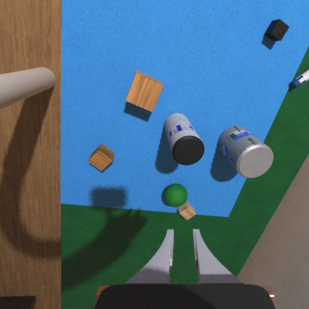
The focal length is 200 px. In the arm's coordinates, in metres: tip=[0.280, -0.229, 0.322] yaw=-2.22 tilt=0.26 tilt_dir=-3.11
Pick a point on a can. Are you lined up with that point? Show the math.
Can: pixel (183, 139)
Going straight down, the gripper lands at: (156, 115)
Gap right in the picture ≈ 0.033 m
Gap up in the picture ≈ -0.002 m
Picture right, in the arm's axes = (cos(yaw), sin(yaw)) = (cos(-2.22), sin(-2.22)) = (-0.605, -0.797)
Picture up, in the arm's axes = (-sin(yaw), cos(yaw)) = (0.797, -0.605)
Move = gap right × picture right + gap up × picture up = 0.033 × (-0.605, -0.797) + (-0.002) × (0.797, -0.605) = (-0.022, -0.025) m
New position = tip + move = (0.280, -0.229) + (-0.022, -0.025) = (0.258, -0.254) m
Distance to move = √((-0.022)² + (-0.025)²) = 0.033 m
Lined up (within 0.02 m)? 0.033 ≥ 0.02, so no
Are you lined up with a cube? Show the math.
Cube: pixel (144, 91)
Going straight down, the gripper lands at: (156, 115)
Gap right in the picture ≈ -0.021 m
Gap up in the picture ≈ 0.057 m
Picture right, in the arm's axes = (cos(yaw), sin(yaw)) = (cos(-2.22), sin(-2.22)) = (-0.605, -0.797)
Picture up, in the arm's axes = (-sin(yaw), cos(yaw)) = (0.797, -0.605)
Move = gap right × picture right + gap up × picture up = -0.021 × (-0.605, -0.797) + 0.057 × (0.797, -0.605) = (0.058, -0.018) m
New position = tip + move = (0.280, -0.229) + (0.058, -0.018) = (0.338, -0.247) m
Distance to move = √(0.058² + (-0.018)²) = 0.061 m
Lined up (within 0.02 m)? 0.061 ≥ 0.02, so no
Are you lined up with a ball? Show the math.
Ball: pixel (175, 195)
Going straight down, the gripper lands at: (156, 115)
Gap right in the picture ≈ 0.028 m
Gap up in the picture ≈ -0.176 m
Picture right, in the arm's axes = (cos(yaw), sin(yaw)) = (cos(-2.22), sin(-2.22)) = (-0.605, -0.797)
Picture up, in the arm's axes = (-sin(yaw), cos(yaw)) = (0.797, -0.605)
Move = gap right × picture right + gap up × picture up = 0.028 × (-0.605, -0.797) + (-0.176) × (0.797, -0.605) = (-0.157, 0.084) m
New position = tip + move = (0.280, -0.229) + (-0.157, 0.084) = (0.123, -0.145) m
Distance to move = √((-0.157)² + 0.084²) = 0.178 m
Lined up (within 0.02 m)? 0.178 ≥ 0.02, so no
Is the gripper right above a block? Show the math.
Block: pixel (101, 157)
Going straight down, the gripper lands at: (156, 115)
Gap right in the picture ≈ -0.119 m
Gap up in the picture ≈ -0.069 m
Picture right, in the arm's axes = (cos(yaw), sin(yaw)) = (cos(-2.22), sin(-2.22)) = (-0.605, -0.797)
Picture up, in the arm's axes = (-sin(yaw), cos(yaw)) = (0.797, -0.605)
Move = gap right × picture right + gap up × picture up = -0.119 × (-0.605, -0.797) + (-0.069) × (0.797, -0.605) = (0.017, 0.137) m
New position = tip + move = (0.280, -0.229) + (0.017, 0.137) = (0.297, -0.092) m
Distance to move = √(0.017² + 0.137²) = 0.138 m
Lined up (within 0.02 m)? 0.138 ≥ 0.02, so no
